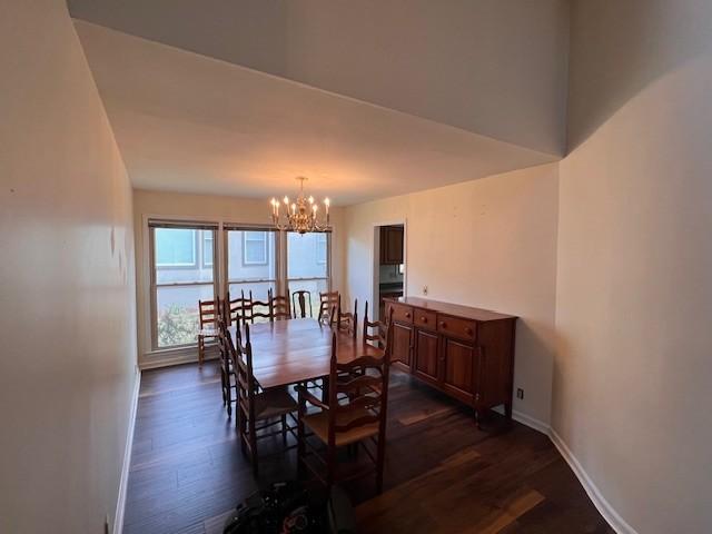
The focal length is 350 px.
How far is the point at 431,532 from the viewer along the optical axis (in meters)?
2.05

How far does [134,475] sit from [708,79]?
162 inches

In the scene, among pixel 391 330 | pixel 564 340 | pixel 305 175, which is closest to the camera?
pixel 391 330

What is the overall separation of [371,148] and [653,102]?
1.70 m

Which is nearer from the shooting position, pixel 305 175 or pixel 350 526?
pixel 350 526

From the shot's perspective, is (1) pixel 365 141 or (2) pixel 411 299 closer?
(1) pixel 365 141

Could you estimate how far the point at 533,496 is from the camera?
2342 mm

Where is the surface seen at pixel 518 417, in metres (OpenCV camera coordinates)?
(1.58, 1.46, 3.36)

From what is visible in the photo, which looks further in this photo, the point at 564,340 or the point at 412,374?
the point at 412,374

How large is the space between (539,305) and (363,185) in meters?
2.29

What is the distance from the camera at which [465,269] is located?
3934 millimetres

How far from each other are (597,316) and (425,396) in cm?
204

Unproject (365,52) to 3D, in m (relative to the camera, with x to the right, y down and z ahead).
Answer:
(0.05, -1.15, 1.85)

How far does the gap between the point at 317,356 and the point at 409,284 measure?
227 centimetres

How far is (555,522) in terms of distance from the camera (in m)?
2.13

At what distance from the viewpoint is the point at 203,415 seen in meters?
3.39

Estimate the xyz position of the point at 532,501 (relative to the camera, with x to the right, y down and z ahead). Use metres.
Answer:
(1.18, 1.56, 2.30)

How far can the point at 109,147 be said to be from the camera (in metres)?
2.24

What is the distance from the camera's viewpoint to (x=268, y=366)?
2680 millimetres

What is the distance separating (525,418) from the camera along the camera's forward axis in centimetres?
329

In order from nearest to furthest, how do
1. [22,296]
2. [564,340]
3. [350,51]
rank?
[22,296] < [350,51] < [564,340]

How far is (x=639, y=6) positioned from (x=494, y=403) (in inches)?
124

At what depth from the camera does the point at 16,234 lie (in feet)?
2.48
